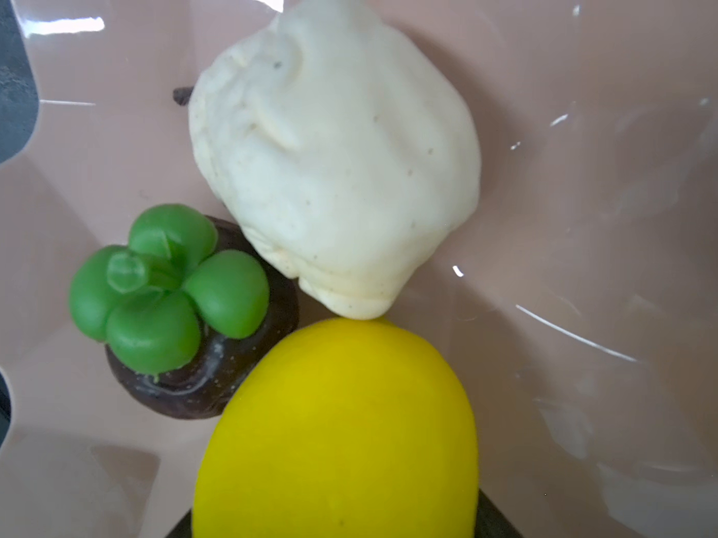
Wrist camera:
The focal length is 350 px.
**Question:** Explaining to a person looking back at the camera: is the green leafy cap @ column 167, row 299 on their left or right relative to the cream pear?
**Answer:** right

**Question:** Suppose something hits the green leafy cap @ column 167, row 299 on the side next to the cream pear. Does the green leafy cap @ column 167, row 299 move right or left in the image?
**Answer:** left

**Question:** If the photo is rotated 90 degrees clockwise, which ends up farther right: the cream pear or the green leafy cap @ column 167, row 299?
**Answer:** the cream pear

